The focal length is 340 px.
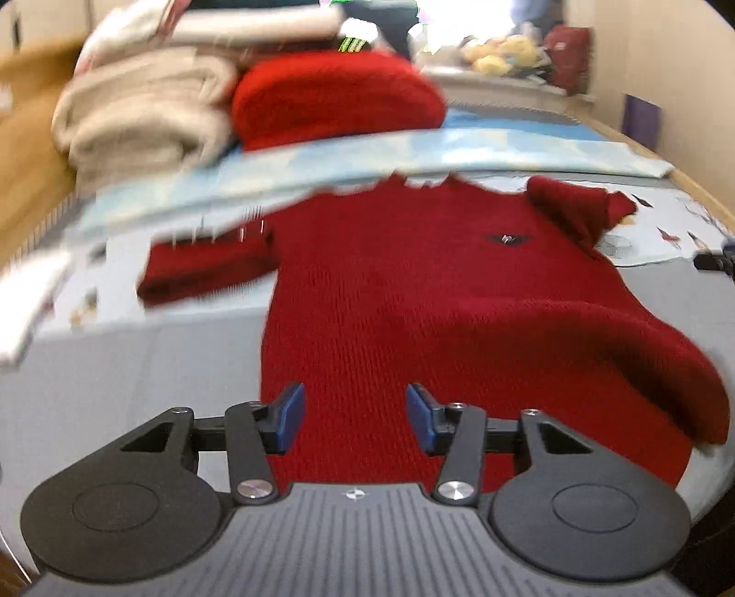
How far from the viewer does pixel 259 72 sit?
706 millimetres

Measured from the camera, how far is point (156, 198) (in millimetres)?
674

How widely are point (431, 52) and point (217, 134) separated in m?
1.679

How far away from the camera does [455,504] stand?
56 mm

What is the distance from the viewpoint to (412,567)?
4.1 centimetres

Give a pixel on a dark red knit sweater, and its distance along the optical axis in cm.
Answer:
(437,299), 35.3 cm

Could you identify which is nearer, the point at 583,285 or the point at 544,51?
the point at 583,285

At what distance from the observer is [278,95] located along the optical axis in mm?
715

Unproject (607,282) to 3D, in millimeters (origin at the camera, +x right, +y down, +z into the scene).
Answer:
(334, -34, 368)

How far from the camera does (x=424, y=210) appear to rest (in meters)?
0.514

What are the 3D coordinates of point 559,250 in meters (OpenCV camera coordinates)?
(0.290, -0.081, 0.425)

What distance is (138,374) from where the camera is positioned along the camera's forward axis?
1.048 ft

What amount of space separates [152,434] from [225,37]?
1.011 metres

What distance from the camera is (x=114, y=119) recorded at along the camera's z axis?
0.650 meters

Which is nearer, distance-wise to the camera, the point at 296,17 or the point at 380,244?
the point at 380,244

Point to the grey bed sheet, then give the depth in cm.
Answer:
[115,368], 32.7 cm

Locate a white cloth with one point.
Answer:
(32, 294)

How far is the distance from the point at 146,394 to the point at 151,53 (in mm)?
929

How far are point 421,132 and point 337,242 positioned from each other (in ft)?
1.883

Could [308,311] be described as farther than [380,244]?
No
